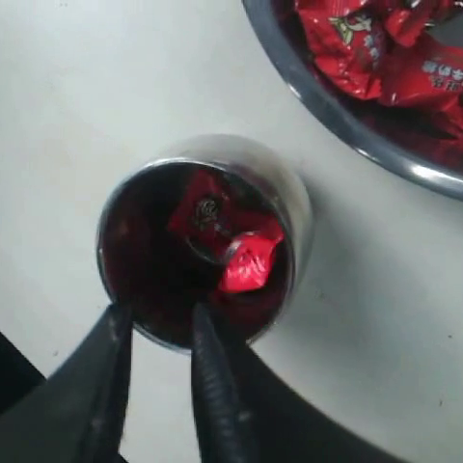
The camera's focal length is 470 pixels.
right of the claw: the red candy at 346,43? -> Yes.
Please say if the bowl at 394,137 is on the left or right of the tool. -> Right.
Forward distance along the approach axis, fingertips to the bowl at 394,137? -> Approx. 6.5 cm.
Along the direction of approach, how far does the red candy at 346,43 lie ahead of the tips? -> Approx. 7.0 cm.
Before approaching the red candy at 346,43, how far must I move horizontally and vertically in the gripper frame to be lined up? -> 6.2 cm to the right and 6.9 cm up.
